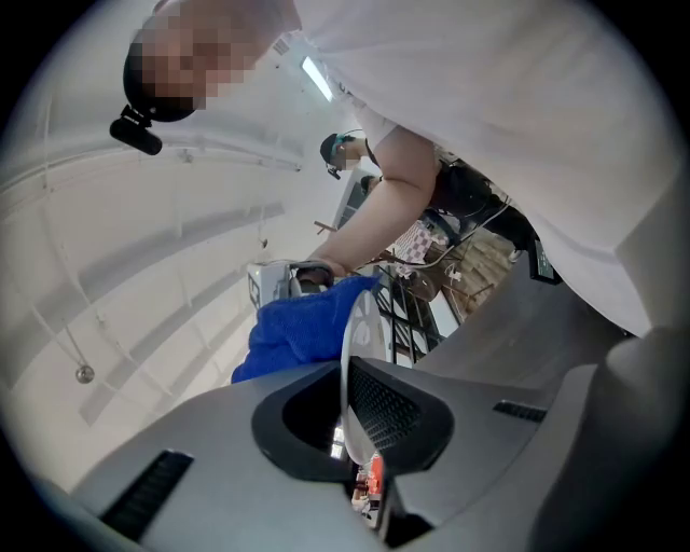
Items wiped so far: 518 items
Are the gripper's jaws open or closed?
Closed on a thin object
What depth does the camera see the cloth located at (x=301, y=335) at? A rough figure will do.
About 0.1 metres.
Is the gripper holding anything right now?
Yes, it is holding a thin, white, plate-like object between its jaws.
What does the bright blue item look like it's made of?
Soft, fuzzy fabric
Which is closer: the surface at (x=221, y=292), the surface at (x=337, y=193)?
That's the surface at (x=221, y=292).
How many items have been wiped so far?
518 items
